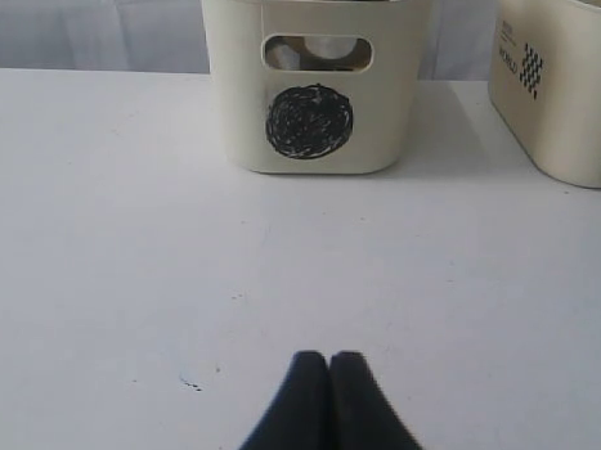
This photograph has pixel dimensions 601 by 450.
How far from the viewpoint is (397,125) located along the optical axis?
0.499 m

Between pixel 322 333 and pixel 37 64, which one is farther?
pixel 37 64

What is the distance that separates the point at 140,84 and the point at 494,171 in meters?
0.372

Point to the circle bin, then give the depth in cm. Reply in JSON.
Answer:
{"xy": [310, 90], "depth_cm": 46.5}

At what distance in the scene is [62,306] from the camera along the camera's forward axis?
0.382 meters

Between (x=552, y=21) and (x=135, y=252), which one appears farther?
(x=552, y=21)

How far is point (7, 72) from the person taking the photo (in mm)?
690

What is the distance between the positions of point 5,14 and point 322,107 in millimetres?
472

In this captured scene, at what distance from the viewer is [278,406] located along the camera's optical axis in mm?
94

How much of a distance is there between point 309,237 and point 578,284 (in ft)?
0.595

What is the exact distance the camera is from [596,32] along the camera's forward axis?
434mm

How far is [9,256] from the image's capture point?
0.422 metres

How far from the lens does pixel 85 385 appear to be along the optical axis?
1.086 feet

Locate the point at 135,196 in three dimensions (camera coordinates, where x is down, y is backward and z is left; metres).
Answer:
(-0.022, -0.490, 0.126)

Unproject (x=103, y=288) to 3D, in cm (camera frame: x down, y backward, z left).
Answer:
(3.9, -39.7, 12.1)

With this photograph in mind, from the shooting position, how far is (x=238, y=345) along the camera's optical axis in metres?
0.356

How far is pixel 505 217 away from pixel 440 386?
0.607ft

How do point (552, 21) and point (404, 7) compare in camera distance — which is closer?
point (404, 7)
